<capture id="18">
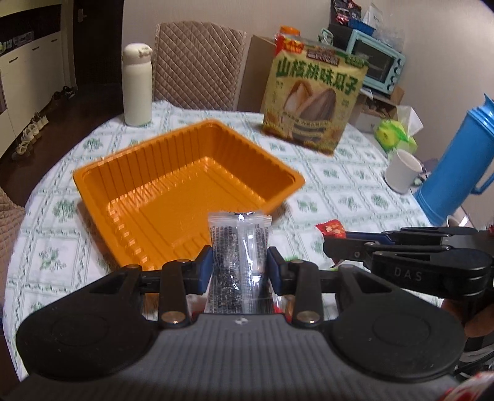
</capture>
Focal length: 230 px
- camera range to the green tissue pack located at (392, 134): 0.608 m
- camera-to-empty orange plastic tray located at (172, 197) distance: 0.346 m
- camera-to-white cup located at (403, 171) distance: 0.443 m
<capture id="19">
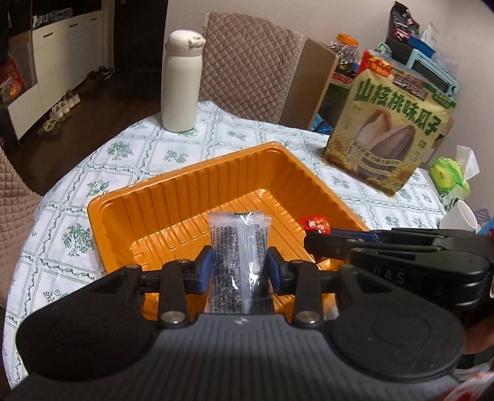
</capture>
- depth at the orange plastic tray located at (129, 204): 0.224 m
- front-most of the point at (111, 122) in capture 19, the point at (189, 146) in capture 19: the point at (189, 146) in capture 19
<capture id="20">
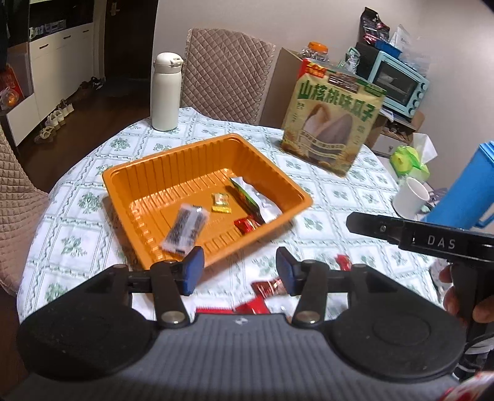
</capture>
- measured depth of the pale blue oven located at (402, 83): 0.986 m
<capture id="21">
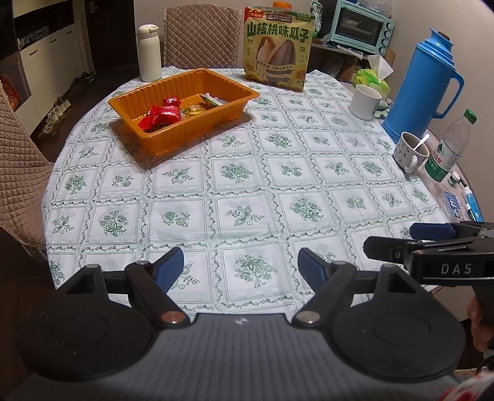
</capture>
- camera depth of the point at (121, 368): 0.038 m
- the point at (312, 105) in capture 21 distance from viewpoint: 0.588 m
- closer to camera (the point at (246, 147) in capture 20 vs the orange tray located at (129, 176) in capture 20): the orange tray located at (129, 176) in capture 20
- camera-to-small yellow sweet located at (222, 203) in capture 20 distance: 0.384 m
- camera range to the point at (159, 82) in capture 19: 2.187 m
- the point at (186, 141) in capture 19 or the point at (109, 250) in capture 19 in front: the point at (109, 250) in capture 19
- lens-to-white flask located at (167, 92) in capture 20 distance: 0.459 m
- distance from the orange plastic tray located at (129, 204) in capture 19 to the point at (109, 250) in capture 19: 0.064 m
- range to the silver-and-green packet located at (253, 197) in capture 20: 0.389 m
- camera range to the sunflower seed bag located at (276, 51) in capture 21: 0.544 m
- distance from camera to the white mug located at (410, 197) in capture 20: 0.447 m
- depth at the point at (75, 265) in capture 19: 0.209 m
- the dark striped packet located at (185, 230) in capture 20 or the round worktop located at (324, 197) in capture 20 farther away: the round worktop
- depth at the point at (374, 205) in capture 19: 0.387 m
